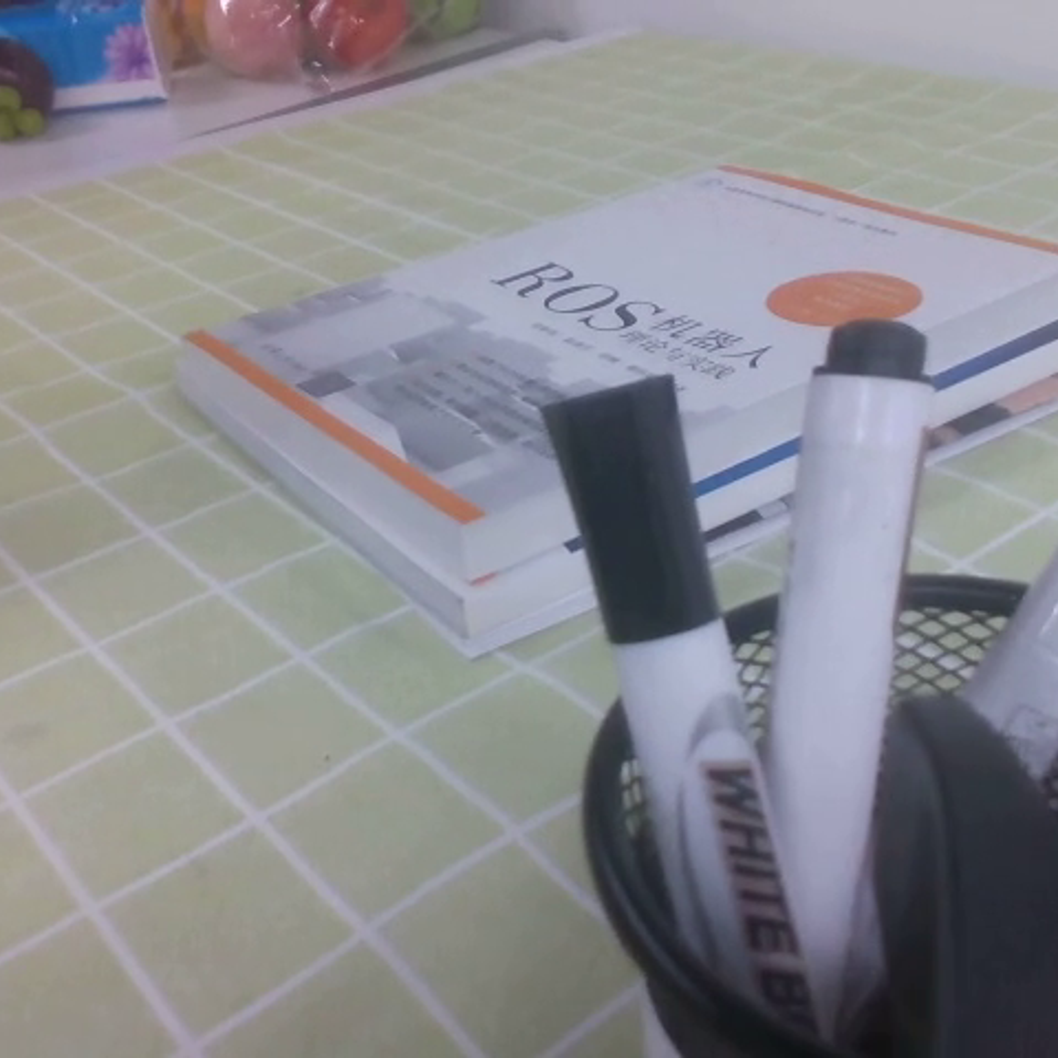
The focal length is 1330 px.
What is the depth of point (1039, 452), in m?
0.43
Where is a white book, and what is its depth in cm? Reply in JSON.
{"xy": [402, 384], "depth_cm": 42.3}
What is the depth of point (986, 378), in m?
0.44
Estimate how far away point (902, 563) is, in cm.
17.8
